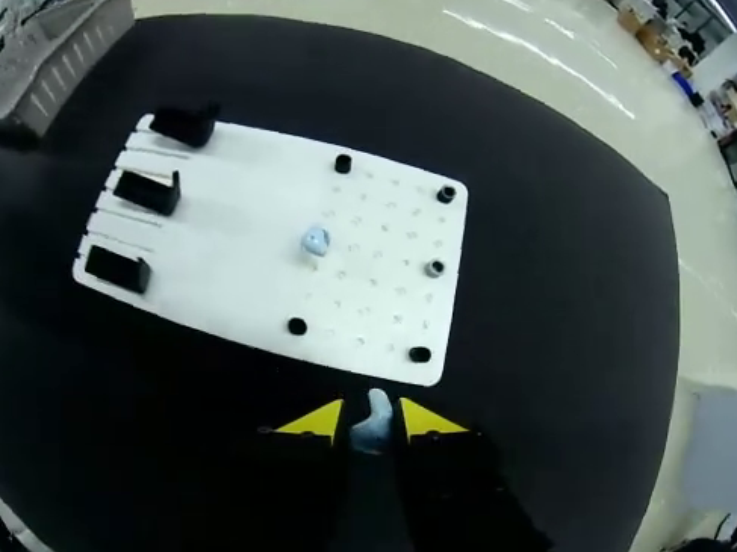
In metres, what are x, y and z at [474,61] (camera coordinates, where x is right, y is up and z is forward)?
(0.127, 0.268, 0.315)

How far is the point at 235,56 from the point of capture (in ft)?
0.821

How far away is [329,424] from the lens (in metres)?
0.095

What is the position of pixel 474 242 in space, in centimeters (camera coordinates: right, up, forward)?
(8.2, 2.6, 23.8)

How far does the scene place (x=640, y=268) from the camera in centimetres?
27.4

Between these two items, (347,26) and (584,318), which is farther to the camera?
(347,26)

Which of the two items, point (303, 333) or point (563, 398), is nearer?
point (303, 333)

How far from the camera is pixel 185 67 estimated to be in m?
0.240

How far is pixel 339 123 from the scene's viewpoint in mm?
245

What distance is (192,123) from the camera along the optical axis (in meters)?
0.192

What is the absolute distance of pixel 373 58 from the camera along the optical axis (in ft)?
0.896

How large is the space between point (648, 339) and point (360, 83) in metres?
0.410

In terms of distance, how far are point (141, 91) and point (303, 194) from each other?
232 millimetres

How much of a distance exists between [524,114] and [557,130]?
48 millimetres

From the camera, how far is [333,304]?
0.207 m

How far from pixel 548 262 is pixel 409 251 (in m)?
0.130

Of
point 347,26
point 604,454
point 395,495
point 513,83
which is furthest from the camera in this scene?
point 513,83

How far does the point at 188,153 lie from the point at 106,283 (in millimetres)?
120

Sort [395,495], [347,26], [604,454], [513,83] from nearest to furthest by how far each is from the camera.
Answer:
[395,495]
[604,454]
[347,26]
[513,83]

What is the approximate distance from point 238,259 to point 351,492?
0.177m

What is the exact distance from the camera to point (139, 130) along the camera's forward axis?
0.693 ft

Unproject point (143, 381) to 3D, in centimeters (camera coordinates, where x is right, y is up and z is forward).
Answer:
(-16.1, -7.3, 17.6)

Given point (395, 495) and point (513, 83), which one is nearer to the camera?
point (395, 495)
